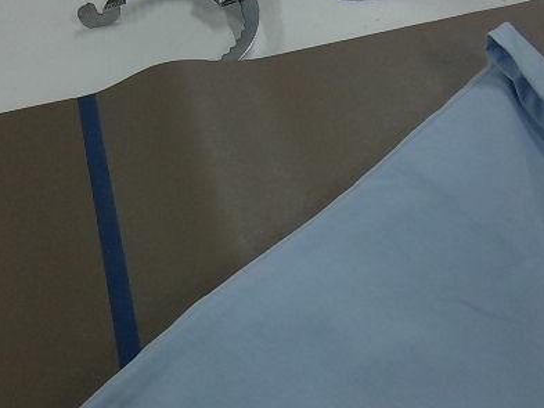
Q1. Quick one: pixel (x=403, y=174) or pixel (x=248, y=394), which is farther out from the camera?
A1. It would be pixel (x=403, y=174).

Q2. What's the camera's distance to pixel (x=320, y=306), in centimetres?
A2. Approximately 28.8 centimetres.

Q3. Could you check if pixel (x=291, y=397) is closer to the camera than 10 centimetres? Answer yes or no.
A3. No

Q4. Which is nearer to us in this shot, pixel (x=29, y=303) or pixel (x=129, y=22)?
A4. pixel (x=29, y=303)

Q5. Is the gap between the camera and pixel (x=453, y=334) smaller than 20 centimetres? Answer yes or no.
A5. No

